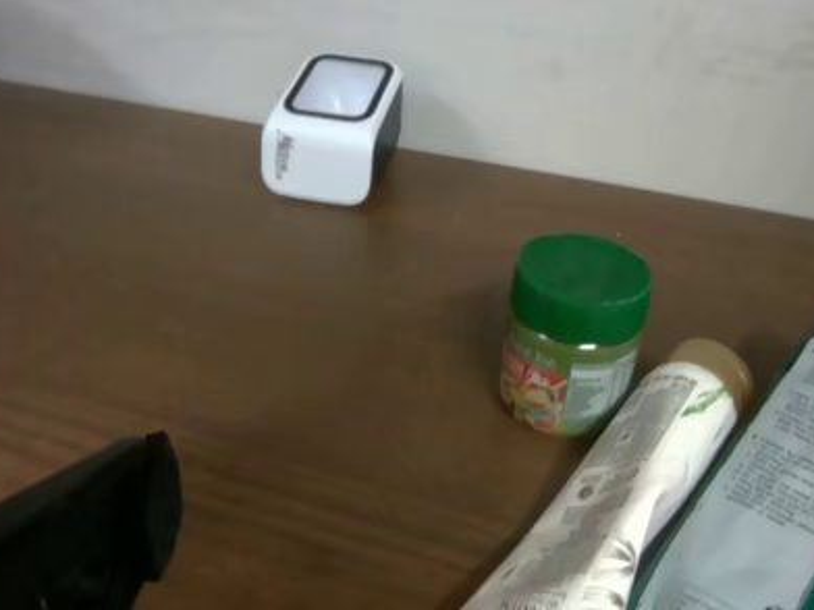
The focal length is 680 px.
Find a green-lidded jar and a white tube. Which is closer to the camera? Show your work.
Green-lidded jar: at (580, 289), depth ≈ 30.7 cm
White tube: at (567, 571), depth ≈ 23.6 cm
Depths: 23.6 < 30.7
Closer to the camera: white tube
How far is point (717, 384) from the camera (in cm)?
31.8
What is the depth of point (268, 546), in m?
0.272
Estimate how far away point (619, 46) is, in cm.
57.3
